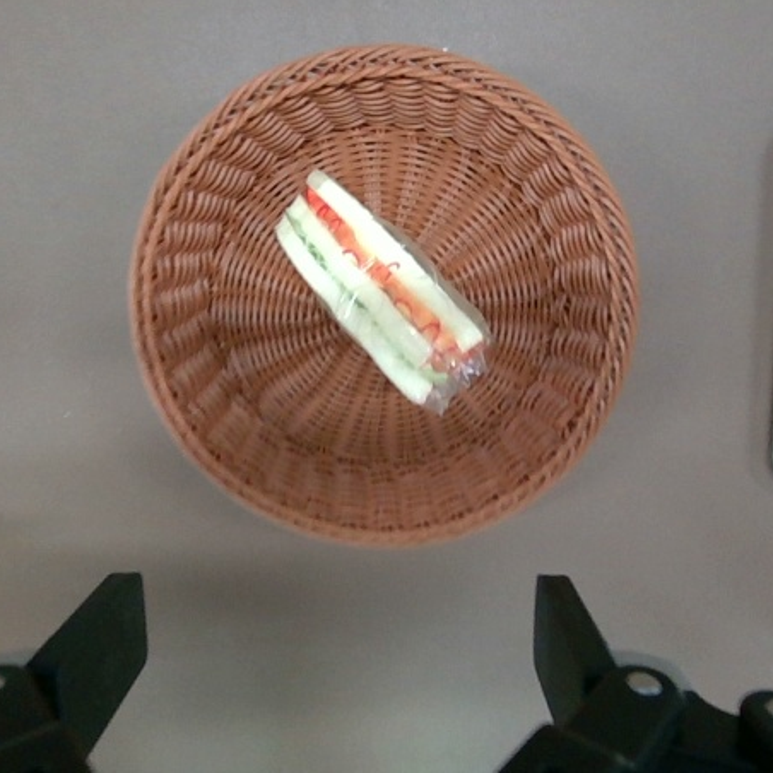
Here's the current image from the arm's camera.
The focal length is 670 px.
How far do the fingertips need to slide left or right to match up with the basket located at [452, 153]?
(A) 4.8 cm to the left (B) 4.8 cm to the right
(B) 4.8 cm to the right
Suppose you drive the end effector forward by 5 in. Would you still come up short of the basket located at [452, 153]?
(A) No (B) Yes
(B) Yes
